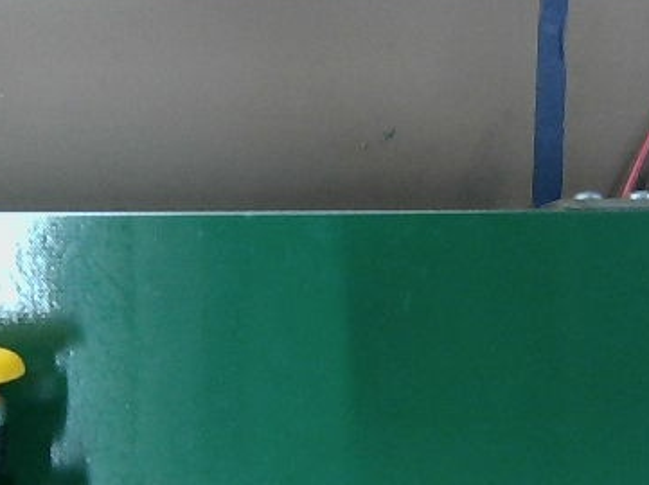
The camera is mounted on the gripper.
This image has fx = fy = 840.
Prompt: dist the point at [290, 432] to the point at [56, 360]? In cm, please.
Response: Just about 6.6 centimetres.

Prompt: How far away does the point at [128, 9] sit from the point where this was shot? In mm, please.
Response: Maybe 297 millimetres.

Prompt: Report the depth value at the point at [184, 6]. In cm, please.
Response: Somewhere near 29.7 centimetres.

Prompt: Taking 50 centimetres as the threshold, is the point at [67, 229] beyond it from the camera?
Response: no

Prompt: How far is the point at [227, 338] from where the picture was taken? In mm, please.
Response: 223 millimetres from the camera.

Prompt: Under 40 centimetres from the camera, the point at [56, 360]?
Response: yes

